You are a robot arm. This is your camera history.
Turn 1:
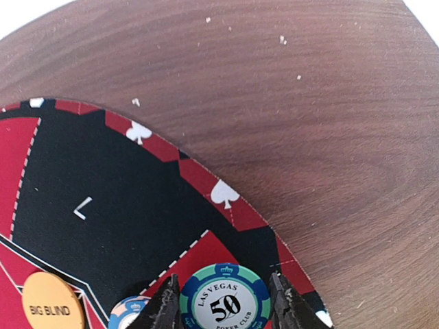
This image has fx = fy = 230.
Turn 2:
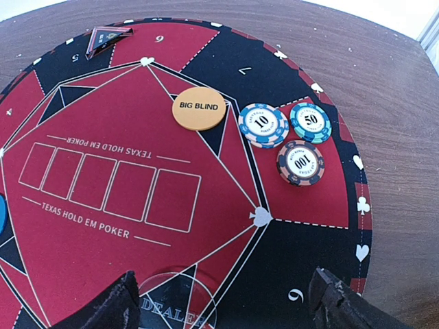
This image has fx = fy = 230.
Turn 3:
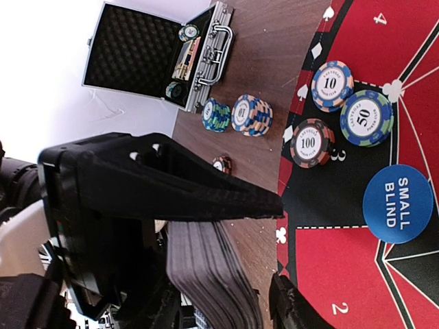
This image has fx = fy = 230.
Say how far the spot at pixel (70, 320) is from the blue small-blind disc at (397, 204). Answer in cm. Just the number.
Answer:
17.3
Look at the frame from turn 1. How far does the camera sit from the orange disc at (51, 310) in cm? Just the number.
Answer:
9.2
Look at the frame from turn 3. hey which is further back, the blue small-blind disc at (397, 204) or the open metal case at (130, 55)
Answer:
open metal case
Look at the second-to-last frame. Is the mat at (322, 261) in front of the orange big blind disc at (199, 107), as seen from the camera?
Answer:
Yes
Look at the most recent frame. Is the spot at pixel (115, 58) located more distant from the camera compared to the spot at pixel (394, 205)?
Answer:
Yes
